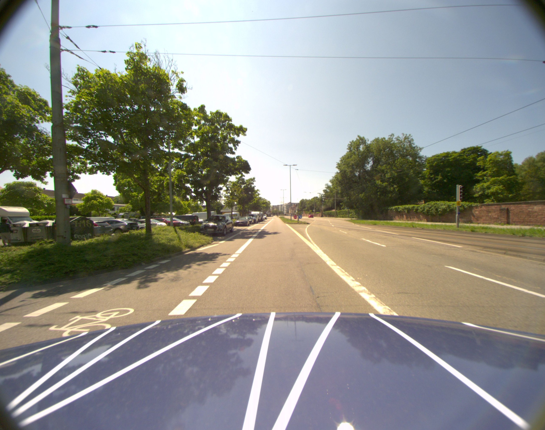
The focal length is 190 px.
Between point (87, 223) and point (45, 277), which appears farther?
point (87, 223)

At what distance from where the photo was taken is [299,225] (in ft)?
84.6

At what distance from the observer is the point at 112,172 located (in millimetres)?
8206

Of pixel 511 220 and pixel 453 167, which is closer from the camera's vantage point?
pixel 511 220

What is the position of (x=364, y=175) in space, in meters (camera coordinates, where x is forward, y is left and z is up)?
(42.55, -20.24, 9.36)

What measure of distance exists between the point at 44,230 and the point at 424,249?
21758 millimetres

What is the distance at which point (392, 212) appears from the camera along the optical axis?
111 ft

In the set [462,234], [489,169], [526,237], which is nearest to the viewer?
[526,237]

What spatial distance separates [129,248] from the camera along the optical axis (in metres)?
6.88

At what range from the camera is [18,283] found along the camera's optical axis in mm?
4705

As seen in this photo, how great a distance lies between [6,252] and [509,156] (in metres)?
88.2

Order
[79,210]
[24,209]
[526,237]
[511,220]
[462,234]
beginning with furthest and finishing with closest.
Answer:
[79,210]
[24,209]
[511,220]
[462,234]
[526,237]

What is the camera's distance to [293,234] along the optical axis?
1478 cm

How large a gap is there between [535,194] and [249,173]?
69.8m

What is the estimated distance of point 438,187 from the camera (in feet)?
201

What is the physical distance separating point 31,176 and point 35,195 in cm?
2174

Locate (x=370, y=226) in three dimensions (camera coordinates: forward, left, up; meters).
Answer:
(21.38, -10.86, -1.07)

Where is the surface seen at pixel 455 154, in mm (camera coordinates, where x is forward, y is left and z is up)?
(59249, -56300, 19527)

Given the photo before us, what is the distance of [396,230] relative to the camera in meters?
16.7

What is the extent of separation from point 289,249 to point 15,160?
1593cm

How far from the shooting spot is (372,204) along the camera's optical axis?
3858 cm

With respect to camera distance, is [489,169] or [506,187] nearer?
[489,169]

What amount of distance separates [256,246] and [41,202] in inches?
1291
